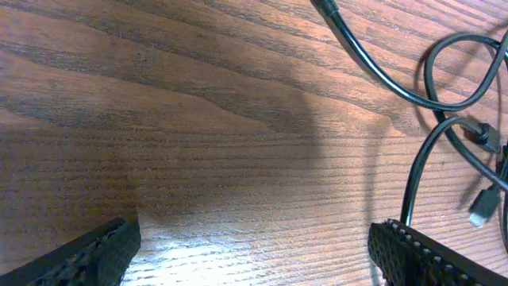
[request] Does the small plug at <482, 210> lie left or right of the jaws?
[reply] Right.
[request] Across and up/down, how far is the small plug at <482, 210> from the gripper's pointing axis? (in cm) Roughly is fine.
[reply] Right: 16 cm and down: 5 cm.
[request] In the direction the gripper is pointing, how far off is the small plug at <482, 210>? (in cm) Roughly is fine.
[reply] 7 cm.
